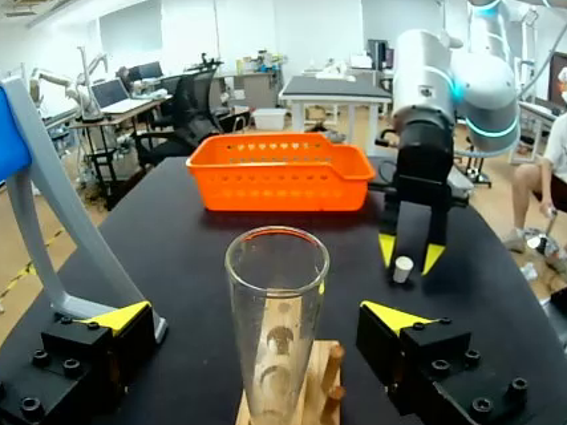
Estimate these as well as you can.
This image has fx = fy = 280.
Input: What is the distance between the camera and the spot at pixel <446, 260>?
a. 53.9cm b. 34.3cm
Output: b. 34.3cm
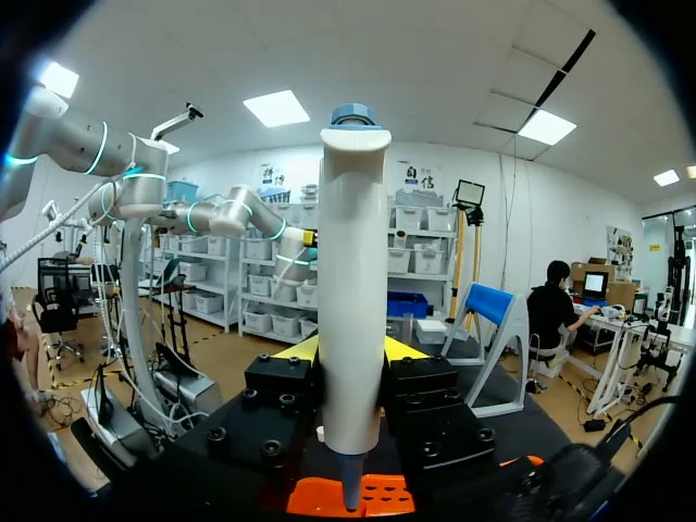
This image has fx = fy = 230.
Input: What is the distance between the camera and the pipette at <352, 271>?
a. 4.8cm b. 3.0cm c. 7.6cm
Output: c. 7.6cm
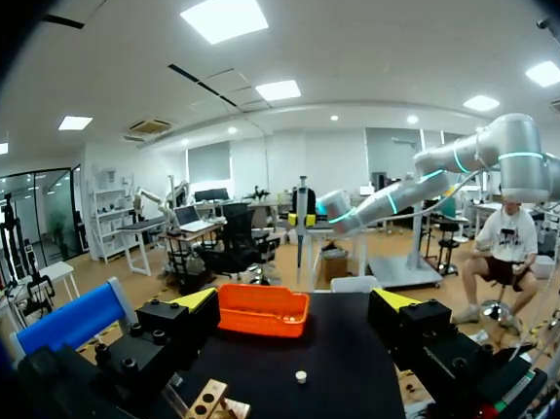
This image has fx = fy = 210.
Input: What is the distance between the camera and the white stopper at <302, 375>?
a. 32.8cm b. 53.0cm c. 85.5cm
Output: a. 32.8cm
